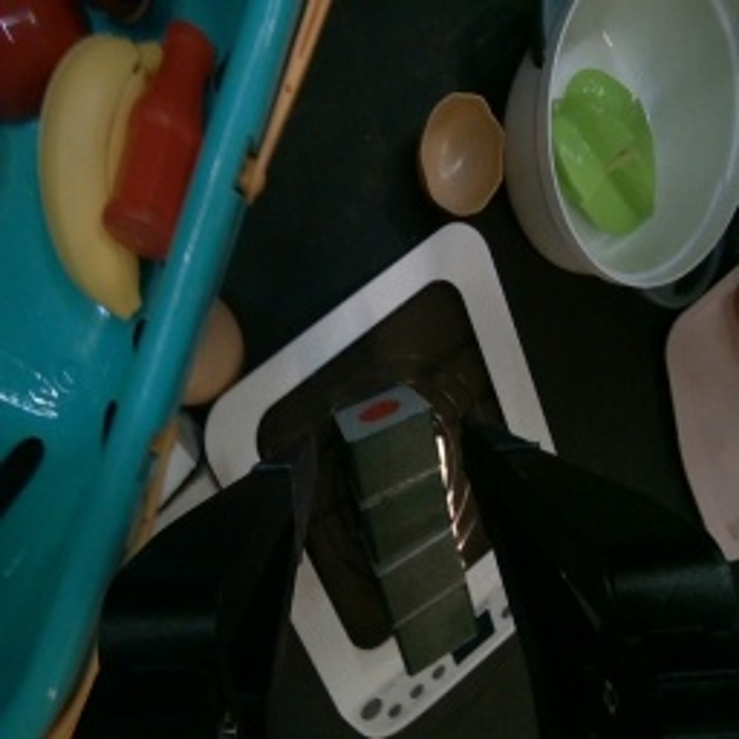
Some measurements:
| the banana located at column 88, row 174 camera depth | 17.8 cm |
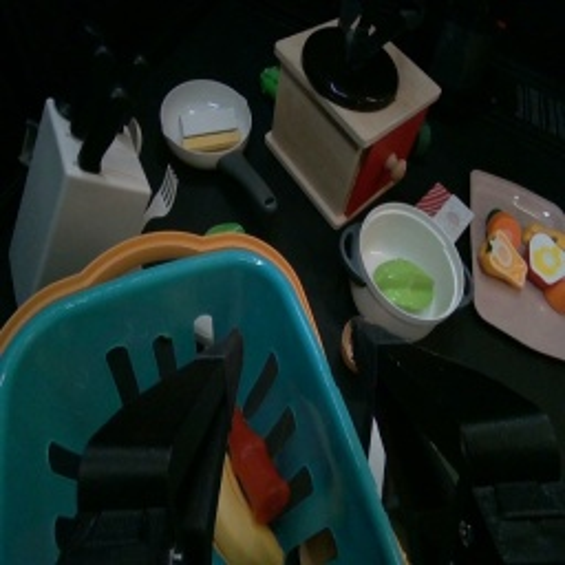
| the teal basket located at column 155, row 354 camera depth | 25.8 cm |
